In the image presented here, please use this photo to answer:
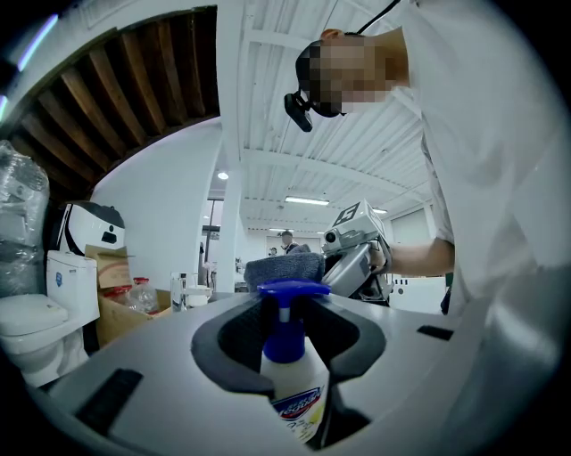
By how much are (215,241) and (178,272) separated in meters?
5.80

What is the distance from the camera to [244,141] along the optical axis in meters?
1.92

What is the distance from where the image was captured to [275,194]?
3722 millimetres

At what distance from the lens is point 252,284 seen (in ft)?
0.35

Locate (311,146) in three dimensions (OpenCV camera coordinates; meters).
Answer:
(0.444, -1.381, 2.084)

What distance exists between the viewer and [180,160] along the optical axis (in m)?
1.18

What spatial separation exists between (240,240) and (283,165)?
3375mm

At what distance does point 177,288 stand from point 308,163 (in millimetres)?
2552

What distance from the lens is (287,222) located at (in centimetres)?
494.3

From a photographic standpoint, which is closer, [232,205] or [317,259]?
[317,259]

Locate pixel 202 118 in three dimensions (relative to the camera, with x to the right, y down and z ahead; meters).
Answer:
(-1.017, -1.318, 1.215)

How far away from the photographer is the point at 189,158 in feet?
4.01

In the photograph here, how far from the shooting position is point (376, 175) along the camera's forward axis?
8.894 feet

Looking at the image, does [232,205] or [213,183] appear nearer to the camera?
[232,205]

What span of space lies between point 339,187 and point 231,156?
8.794ft

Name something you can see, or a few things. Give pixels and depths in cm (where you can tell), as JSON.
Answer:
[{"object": "soap dispenser", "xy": [293, 392]}, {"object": "cloth", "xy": [284, 266], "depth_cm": 11.0}, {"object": "blue pump", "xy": [286, 306], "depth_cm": 8.5}]

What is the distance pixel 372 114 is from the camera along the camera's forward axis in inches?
53.18
